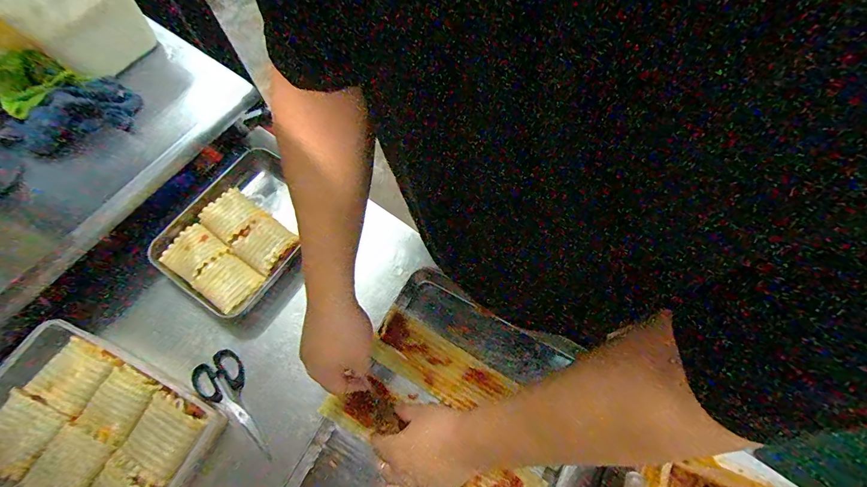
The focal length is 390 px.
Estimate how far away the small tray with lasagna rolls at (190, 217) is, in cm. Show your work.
Endpoints: (160, 272), (277, 155)
Physical size ≈ 27.4 cm
Size in the image = √((277 - 160)² + (272 - 155)²) = 165 px
Distance from the camera = focal length × physical size / size in the image = 390 × 27.4 / 165 = 64.8 cm
